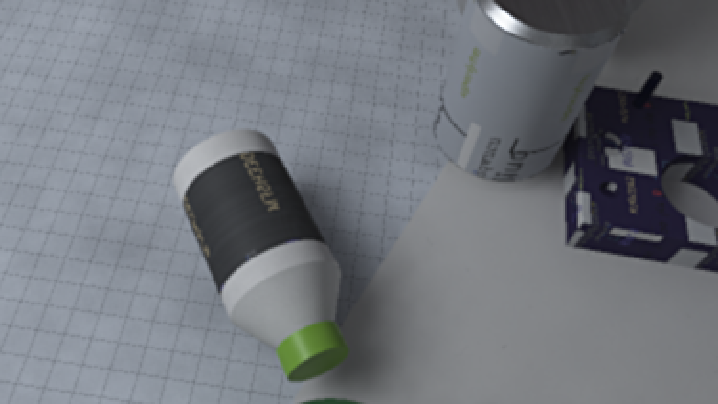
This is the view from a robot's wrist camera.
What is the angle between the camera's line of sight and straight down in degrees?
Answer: 34
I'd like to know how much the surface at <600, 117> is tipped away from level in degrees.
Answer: 0
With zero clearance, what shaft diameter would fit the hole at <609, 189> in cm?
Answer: 1
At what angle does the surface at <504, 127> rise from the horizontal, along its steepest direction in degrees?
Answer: 90
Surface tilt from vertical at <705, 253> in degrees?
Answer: 1
